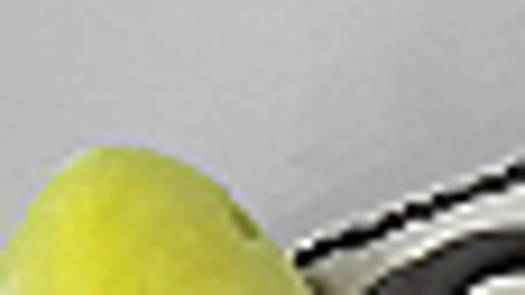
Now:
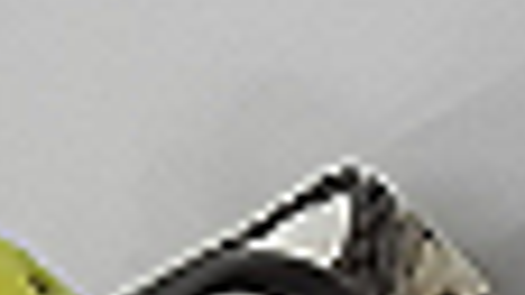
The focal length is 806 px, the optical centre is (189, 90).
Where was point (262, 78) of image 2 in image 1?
out of view
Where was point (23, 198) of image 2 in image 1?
[185, 98]
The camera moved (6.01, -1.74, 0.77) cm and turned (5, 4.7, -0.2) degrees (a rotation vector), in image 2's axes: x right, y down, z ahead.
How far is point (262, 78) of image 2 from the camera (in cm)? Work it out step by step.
In image 1: out of view, so can't triangulate
Estimated depth ~ 37.4 cm
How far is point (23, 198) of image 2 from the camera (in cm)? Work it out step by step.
In image 1: (185, 98)
Lens distortion: small
Without the rotation = (185, 98) rotated by (-5, -4.7, 0.2) degrees = (118, 169)
Disparity in x = 118 - 23 = 95 px
Pixels from centre = 118 - 189 = -71 px
Depth = (focal length * move right - pixels from centre * move ahead) / disparity = (806 * 6.01 - (-71) * 0.77) / 95 = (4844.06 - (-54.67)) / 95 = 4898.73 / 95 = 51.6 cm
